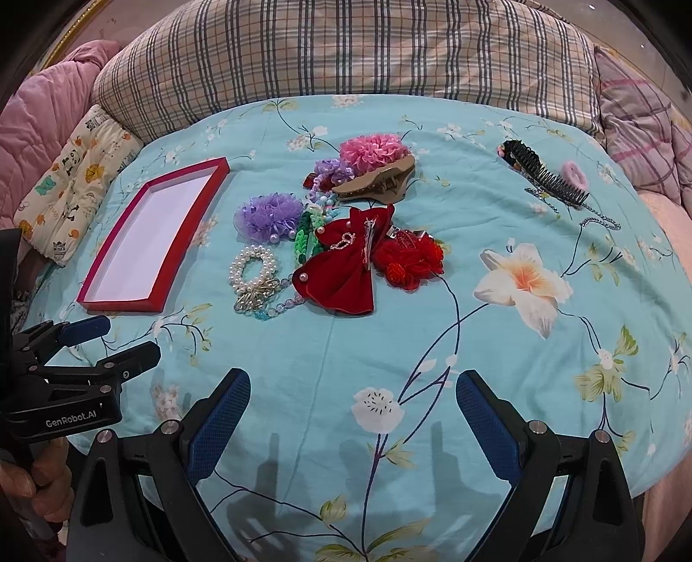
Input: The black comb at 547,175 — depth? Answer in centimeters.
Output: about 27.4 centimeters
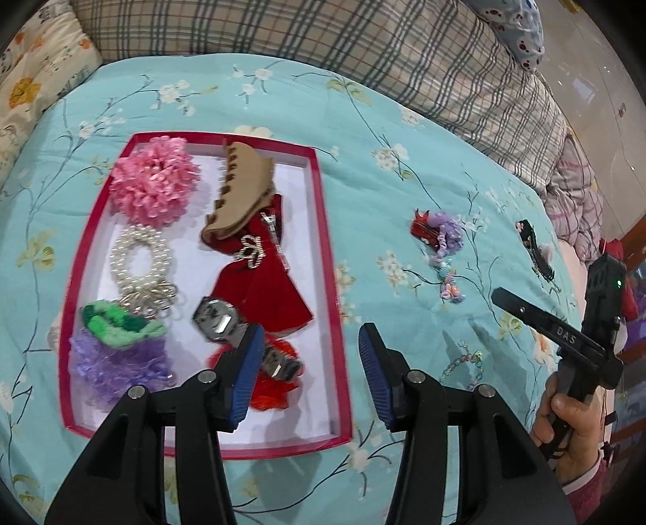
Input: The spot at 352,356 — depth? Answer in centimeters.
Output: about 20.0 centimeters
